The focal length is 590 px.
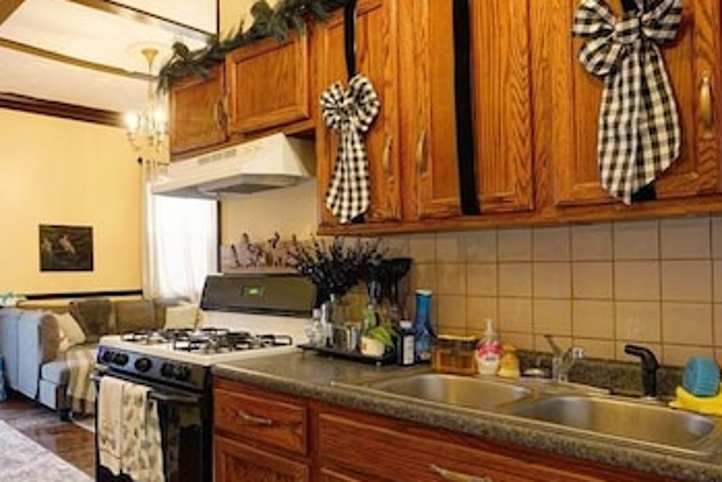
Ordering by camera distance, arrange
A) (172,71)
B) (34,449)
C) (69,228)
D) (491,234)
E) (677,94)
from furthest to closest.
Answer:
(69,228), (34,449), (172,71), (491,234), (677,94)

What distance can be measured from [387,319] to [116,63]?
372 centimetres

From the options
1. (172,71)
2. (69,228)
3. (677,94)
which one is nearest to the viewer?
(677,94)

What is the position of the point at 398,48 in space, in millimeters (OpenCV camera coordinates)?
(103, -621, 2000)

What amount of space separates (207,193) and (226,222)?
23 cm

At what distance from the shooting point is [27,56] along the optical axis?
4.35 metres

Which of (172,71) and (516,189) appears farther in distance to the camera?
(172,71)

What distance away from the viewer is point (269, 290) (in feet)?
8.50

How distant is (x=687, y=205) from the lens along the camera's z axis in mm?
1526

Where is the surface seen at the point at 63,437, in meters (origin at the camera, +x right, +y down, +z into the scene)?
(-2.13, 1.41, 3.87)

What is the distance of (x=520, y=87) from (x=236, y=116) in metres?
1.19

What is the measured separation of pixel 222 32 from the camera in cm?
302

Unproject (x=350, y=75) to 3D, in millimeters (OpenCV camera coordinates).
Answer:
(-52, -576, 2118)

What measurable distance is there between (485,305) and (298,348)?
0.73 meters

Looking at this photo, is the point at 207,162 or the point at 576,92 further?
the point at 207,162

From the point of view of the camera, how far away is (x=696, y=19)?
152cm

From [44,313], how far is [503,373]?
413 cm

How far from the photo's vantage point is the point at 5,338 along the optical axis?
4.98 metres

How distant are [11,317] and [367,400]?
181 inches

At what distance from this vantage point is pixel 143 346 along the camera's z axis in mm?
2292

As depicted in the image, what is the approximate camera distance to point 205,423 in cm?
198

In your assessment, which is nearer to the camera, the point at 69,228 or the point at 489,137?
the point at 489,137

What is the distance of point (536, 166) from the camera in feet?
5.73
